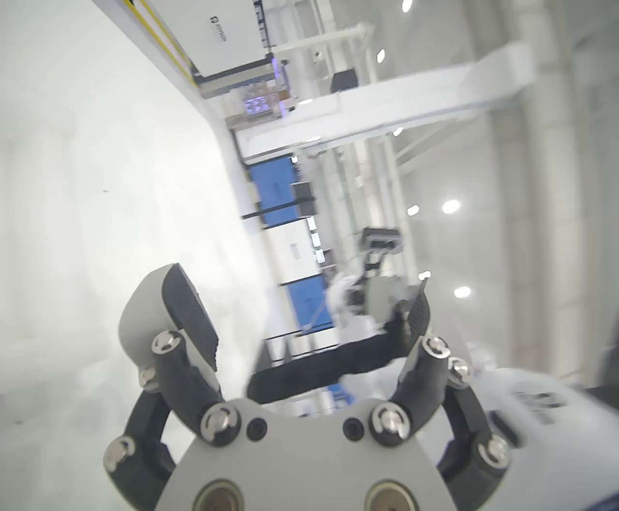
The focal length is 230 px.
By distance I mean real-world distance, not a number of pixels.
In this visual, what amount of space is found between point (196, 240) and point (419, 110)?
5.137 m

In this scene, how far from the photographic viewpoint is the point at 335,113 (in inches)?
165.54

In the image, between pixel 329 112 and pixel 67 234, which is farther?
pixel 329 112

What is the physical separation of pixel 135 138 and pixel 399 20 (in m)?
6.416

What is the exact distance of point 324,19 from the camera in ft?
14.451

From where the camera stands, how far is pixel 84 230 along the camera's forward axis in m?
0.180

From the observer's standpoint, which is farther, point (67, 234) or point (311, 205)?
point (311, 205)

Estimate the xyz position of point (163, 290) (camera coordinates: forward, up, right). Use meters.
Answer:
(0.084, -0.009, -0.053)

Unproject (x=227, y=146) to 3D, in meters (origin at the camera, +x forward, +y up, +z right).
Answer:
(3.867, 2.056, -1.359)

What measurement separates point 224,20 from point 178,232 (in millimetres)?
3252

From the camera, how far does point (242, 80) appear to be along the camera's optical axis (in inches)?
121.33

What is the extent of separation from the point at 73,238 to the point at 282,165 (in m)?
4.739

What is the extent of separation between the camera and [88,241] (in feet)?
0.596

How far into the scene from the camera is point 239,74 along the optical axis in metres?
3.058

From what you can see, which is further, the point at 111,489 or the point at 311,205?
the point at 311,205

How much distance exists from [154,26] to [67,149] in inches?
128.61

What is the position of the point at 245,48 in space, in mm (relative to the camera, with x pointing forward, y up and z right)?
(2689, 2688, -751)

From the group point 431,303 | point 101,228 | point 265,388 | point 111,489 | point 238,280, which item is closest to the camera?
point 431,303

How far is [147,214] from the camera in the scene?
0.270 metres

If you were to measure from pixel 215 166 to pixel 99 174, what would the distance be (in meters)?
0.440

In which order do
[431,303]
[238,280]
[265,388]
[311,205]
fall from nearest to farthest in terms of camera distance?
1. [431,303]
2. [265,388]
3. [238,280]
4. [311,205]

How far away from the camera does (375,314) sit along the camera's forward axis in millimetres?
290

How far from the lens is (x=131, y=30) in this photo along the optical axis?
169.0 cm
